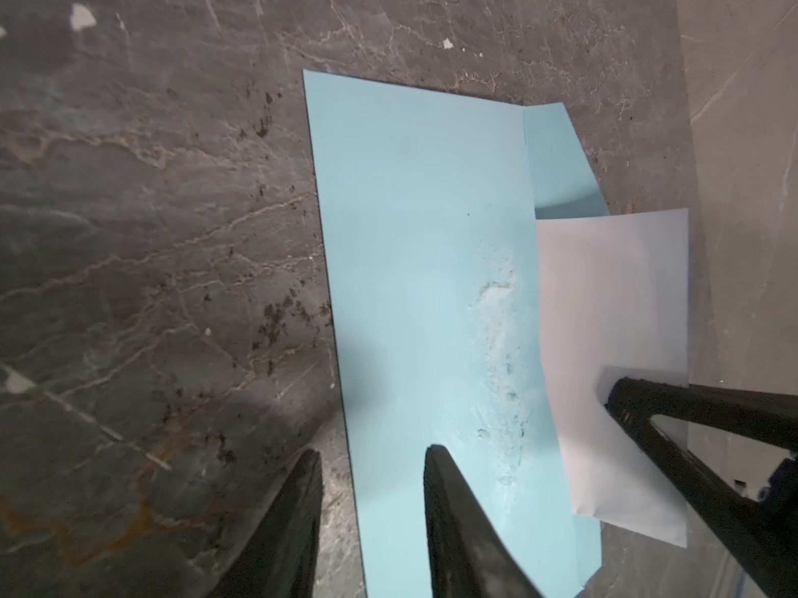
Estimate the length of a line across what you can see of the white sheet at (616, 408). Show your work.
Actual size ≈ 12.6 cm
Opposite edges: (612, 216), (619, 527)
Size in the image = sqrt((619 - 612)^2 + (527 - 216)^2) = 311 px
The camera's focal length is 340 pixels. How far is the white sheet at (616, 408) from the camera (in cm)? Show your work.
Depth = focal length * actual size / size in the image = 340 * 12.6 / 311 = 13.8 cm
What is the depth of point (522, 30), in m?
0.202
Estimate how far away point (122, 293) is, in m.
0.081
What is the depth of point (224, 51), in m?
0.099
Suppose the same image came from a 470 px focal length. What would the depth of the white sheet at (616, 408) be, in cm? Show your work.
Depth = focal length * actual size / size in the image = 470 * 12.6 / 311 = 19.0 cm
